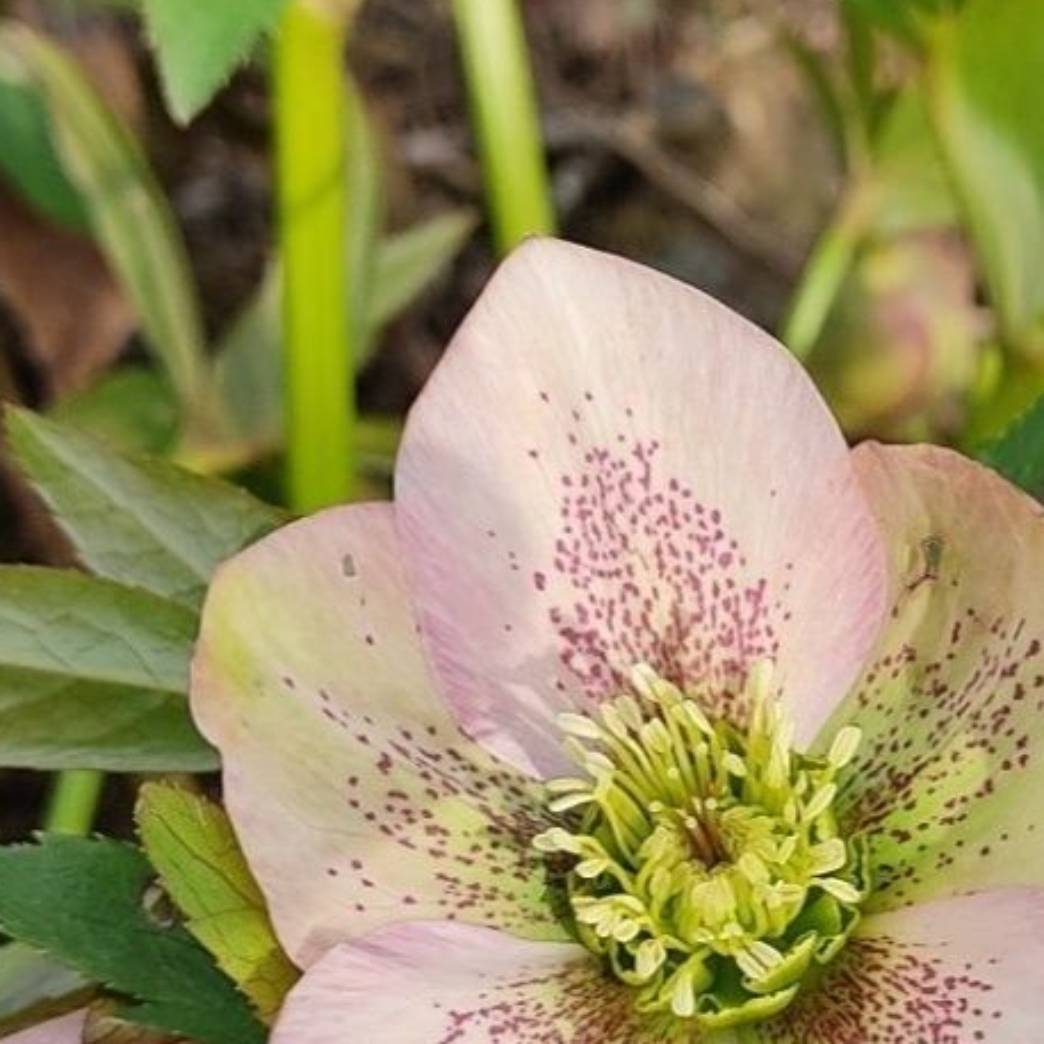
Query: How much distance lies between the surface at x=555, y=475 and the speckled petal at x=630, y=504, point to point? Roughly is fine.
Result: 5 millimetres
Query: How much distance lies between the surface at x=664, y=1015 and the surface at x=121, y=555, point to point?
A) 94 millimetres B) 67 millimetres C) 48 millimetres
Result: C
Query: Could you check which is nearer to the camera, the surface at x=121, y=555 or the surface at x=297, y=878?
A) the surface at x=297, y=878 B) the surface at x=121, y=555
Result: A
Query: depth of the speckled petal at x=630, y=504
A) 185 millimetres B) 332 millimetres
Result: A
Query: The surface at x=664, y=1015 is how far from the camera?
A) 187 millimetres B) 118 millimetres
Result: A
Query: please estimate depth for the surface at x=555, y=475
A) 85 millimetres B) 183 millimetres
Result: B
